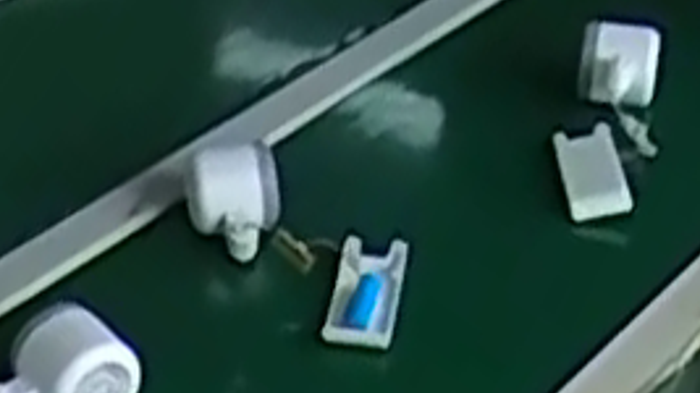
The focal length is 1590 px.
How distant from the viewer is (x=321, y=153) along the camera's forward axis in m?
1.836

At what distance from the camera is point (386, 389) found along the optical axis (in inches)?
38.39

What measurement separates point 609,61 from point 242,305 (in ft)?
1.156

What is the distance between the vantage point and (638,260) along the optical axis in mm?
1096

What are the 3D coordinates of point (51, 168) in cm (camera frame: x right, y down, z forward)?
(-23.0, -2.1, 121.2)

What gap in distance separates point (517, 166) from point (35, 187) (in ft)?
1.200

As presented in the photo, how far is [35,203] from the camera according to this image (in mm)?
1203

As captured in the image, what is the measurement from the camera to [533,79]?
4.064 ft

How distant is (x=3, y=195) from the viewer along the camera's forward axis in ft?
3.956

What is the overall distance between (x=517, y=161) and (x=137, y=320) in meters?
0.351

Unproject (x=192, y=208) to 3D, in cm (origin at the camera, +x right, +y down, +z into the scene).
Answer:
(-10.2, 0.8, 103.6)

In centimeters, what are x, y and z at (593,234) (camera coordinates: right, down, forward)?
(16.1, 2.5, 109.0)

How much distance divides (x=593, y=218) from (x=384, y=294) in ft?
0.584

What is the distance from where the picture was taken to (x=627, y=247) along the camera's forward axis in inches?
42.84

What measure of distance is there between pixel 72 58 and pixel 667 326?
1.760 feet

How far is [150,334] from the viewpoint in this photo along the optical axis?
39.87 inches

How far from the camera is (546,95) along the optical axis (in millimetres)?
1231

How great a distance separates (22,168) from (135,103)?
0.135m
